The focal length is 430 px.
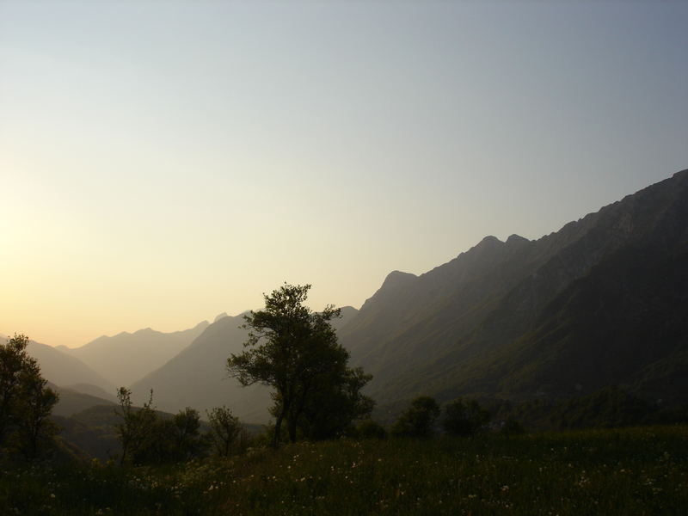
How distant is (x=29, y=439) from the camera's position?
150 feet

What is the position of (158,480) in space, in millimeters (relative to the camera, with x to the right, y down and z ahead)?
(-8037, 9640, 18828)

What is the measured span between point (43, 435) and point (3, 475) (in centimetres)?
3694

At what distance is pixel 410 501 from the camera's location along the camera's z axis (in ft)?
38.2

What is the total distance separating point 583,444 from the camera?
1895 cm

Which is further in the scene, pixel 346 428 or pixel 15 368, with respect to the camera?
pixel 346 428

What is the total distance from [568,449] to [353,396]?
39.5 m

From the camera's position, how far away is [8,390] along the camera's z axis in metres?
44.4

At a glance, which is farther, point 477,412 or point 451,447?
point 477,412

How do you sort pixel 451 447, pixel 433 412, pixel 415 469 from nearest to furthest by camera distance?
pixel 415 469 < pixel 451 447 < pixel 433 412

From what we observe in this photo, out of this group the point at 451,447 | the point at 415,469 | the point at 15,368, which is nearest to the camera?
the point at 415,469

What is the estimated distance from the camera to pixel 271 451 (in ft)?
79.3

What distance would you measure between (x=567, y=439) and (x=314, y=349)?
1785 cm

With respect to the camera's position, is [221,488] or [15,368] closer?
[221,488]

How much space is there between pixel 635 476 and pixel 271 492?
11.3 metres

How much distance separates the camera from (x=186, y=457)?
5828cm

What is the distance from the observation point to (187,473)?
1998 centimetres

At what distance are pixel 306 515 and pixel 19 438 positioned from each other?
160 ft

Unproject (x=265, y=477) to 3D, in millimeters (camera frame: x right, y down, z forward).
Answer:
(-3024, 8445, 16688)

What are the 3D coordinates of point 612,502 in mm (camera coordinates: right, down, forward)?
(6407, 5833, 10352)

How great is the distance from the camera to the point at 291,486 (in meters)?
14.9

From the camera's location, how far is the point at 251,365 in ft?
108

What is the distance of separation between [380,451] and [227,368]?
18142 mm
